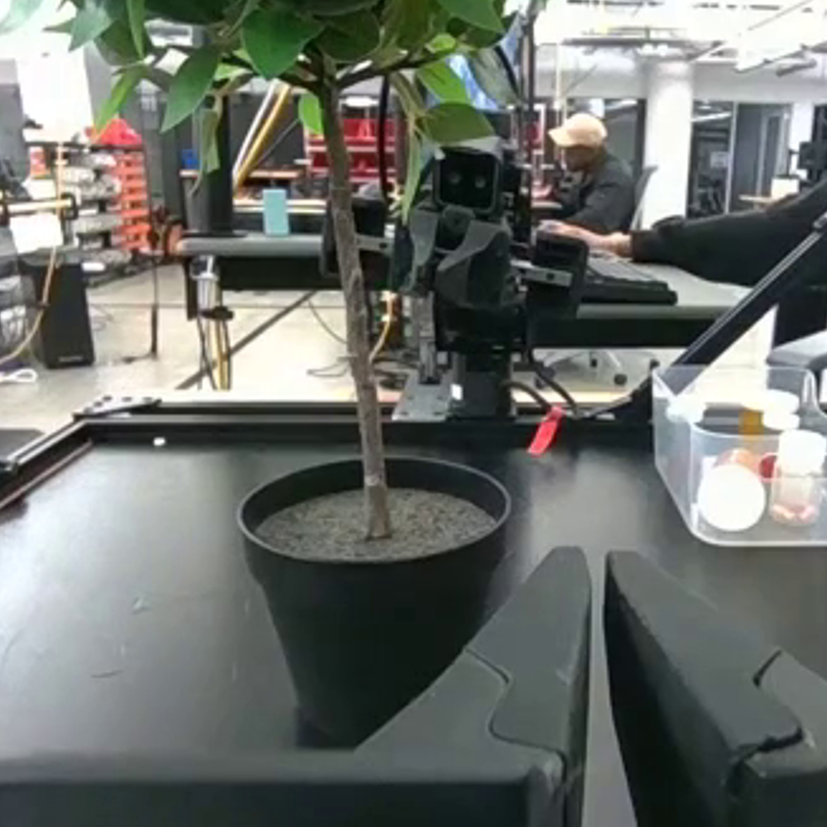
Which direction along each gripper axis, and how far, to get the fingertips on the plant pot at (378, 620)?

left 7.3 cm, down 13.6 cm, forward 20.5 cm

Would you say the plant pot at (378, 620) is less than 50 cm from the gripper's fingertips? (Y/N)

Y

